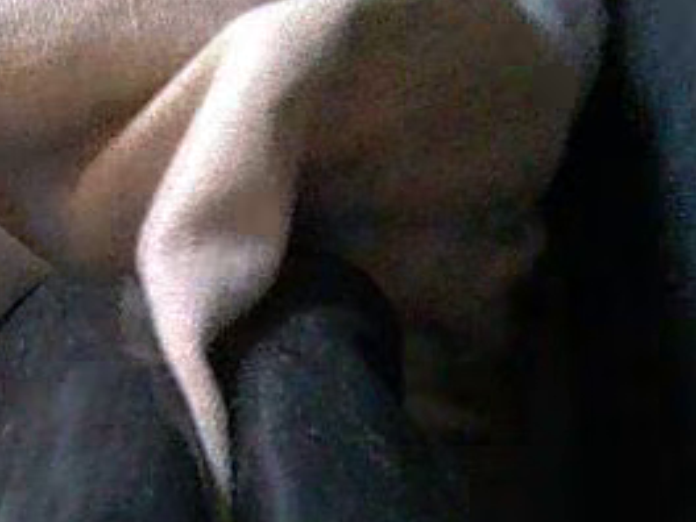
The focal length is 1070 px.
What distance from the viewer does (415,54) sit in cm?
8.9

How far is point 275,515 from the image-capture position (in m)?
0.059

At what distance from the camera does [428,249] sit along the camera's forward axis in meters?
0.103

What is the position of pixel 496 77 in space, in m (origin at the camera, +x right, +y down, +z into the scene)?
(0.013, -0.016, 0.100)

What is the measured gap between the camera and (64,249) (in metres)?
0.087

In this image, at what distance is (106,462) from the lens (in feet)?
0.194

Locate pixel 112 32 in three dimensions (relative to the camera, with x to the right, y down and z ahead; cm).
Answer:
(-1.9, -1.8, 8.4)

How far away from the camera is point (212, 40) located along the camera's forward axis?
84 millimetres

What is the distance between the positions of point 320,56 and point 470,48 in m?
0.019

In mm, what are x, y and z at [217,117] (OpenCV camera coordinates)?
(-9, -10, 76)

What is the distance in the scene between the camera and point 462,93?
0.096m

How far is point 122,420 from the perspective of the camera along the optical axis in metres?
0.062

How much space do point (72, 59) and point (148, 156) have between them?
0.010 meters

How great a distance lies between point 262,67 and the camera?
7.8cm
